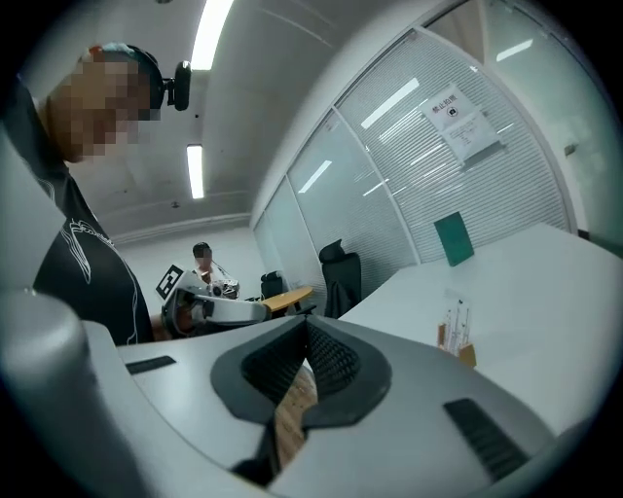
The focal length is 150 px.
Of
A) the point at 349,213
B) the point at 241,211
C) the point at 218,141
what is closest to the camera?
the point at 349,213

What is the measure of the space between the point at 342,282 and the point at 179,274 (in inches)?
48.49

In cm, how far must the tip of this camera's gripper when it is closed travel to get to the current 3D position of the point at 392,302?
65.1

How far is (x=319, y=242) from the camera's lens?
5.968ft

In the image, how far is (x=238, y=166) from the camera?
10.056 ft

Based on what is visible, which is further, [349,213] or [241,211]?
[241,211]

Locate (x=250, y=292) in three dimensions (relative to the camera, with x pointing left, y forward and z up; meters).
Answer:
(1.572, 3.659, -1.238)

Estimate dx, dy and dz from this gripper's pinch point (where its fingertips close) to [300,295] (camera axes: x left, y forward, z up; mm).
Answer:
(107, 1625, -549)

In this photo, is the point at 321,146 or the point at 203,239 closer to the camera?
the point at 321,146

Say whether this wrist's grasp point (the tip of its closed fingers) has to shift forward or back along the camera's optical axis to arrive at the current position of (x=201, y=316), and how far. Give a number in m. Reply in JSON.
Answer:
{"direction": "forward", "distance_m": 0.046}

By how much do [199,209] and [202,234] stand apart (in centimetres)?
72.0

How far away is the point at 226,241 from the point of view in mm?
3729

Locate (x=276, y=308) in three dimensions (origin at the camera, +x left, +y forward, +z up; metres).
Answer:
(0.338, 1.431, -0.653)

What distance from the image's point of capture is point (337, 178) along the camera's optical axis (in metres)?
1.387

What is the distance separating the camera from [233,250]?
12.282ft

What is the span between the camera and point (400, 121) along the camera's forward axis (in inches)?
30.48

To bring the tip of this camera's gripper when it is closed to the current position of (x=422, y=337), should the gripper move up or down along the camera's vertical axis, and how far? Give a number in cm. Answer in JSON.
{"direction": "down", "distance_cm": 19.2}

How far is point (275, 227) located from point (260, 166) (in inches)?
52.84

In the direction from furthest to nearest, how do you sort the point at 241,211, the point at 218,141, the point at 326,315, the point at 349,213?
the point at 241,211 > the point at 218,141 > the point at 349,213 > the point at 326,315

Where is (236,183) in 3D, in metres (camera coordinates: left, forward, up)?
(1.983, 3.540, 1.691)

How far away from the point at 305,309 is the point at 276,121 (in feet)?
9.178

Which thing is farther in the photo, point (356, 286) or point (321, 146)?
point (321, 146)

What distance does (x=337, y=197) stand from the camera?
4.765 feet

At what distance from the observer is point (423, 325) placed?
0.339m

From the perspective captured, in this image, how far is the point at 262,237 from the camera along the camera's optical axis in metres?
3.485

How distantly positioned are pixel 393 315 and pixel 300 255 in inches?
72.61

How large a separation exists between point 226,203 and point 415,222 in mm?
4383
